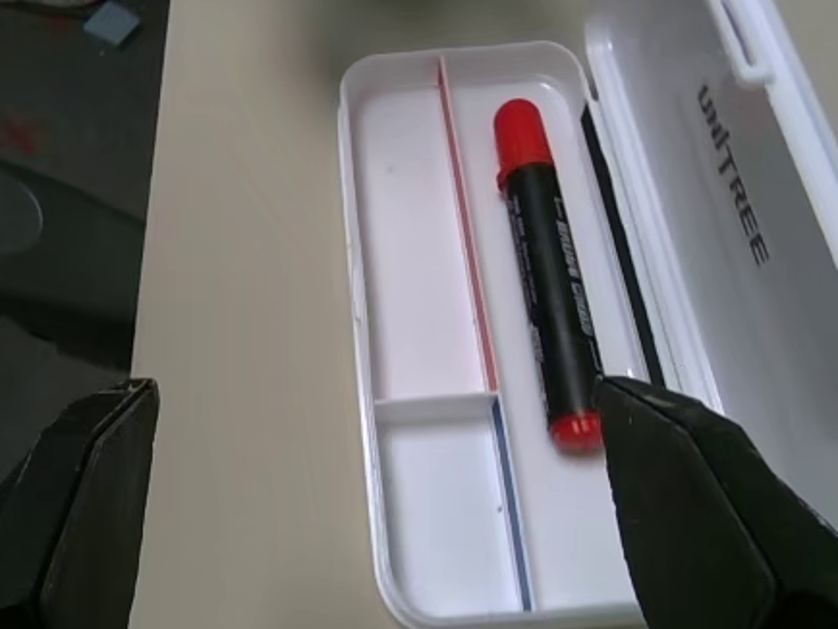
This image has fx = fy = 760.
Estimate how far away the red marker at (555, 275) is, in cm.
23.5
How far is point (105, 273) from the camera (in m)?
0.46
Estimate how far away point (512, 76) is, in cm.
28.3
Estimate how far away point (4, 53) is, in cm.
142.6
